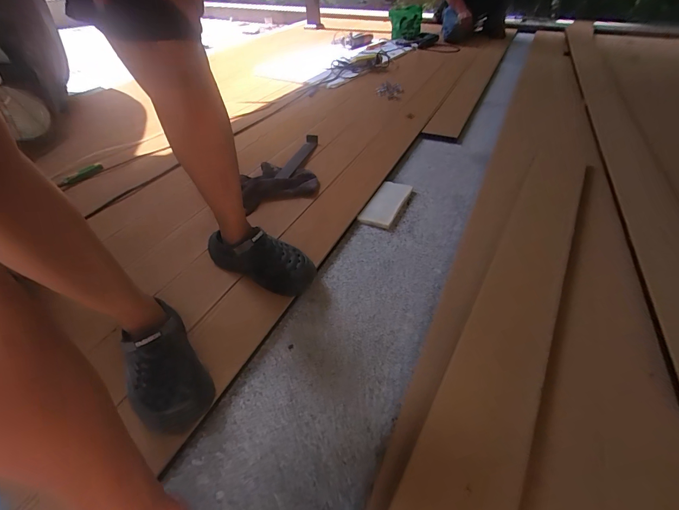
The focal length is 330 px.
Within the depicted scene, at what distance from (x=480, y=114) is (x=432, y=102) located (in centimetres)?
23.6

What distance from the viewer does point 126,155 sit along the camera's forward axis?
4.297 feet

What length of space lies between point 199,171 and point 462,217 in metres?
0.719

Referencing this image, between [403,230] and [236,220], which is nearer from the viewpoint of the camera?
[236,220]

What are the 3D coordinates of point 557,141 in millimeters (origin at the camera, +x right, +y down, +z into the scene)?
(804, -417, 1225)

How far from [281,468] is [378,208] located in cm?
70.4

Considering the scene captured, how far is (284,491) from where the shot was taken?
51.9 cm

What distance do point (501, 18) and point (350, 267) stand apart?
237.3cm

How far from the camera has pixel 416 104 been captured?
1.573 meters

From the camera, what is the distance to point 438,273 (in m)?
0.829

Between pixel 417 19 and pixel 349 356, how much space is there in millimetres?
2510

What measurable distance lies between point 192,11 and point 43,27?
172.7 cm

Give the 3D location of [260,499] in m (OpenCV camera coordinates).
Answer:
(-0.122, 0.379, 0.513)

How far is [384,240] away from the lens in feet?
3.030

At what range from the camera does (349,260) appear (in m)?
0.870

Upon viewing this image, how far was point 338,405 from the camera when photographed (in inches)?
24.01

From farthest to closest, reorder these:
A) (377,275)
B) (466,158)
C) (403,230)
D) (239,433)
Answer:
(466,158) → (403,230) → (377,275) → (239,433)

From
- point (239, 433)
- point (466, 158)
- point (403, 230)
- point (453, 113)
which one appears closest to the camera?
point (239, 433)

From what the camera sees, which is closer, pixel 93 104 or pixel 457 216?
pixel 457 216

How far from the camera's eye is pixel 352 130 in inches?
58.59

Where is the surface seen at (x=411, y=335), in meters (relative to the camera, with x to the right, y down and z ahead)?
(0.156, 0.173, 0.714)

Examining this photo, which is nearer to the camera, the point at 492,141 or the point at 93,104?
the point at 492,141

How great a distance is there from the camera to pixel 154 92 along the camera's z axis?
49.6cm
